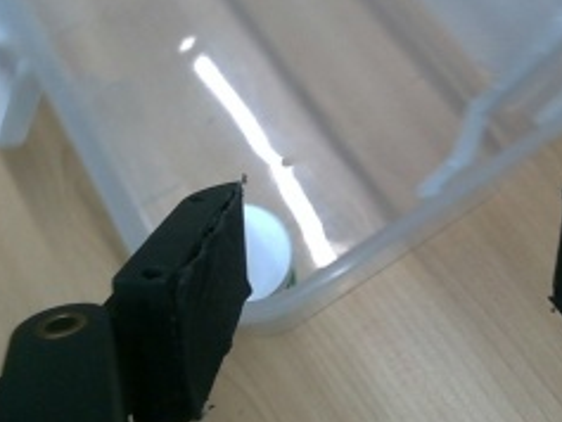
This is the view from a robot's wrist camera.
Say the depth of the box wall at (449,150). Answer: 27.3 cm.
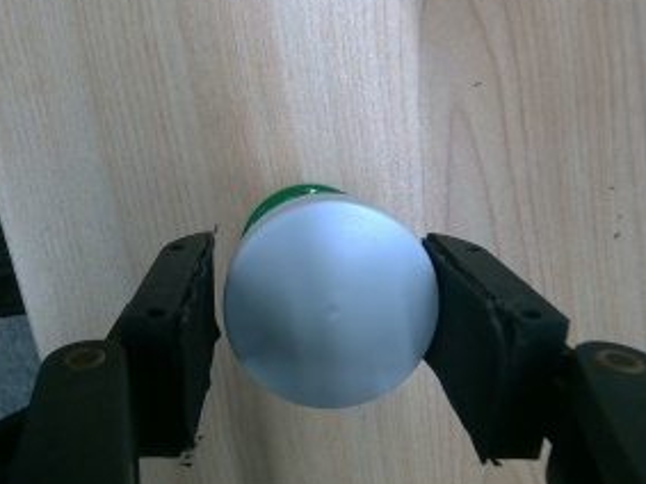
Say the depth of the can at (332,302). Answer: 8.6 cm.
